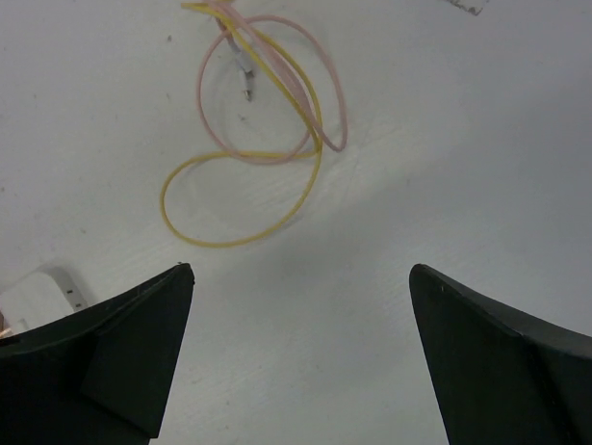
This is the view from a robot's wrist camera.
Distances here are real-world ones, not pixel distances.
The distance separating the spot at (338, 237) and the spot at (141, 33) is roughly 21 centimeters.
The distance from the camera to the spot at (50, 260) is 30 centimeters.
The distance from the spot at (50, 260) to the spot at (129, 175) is 10 centimeters.
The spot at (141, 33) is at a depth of 28 centimeters.
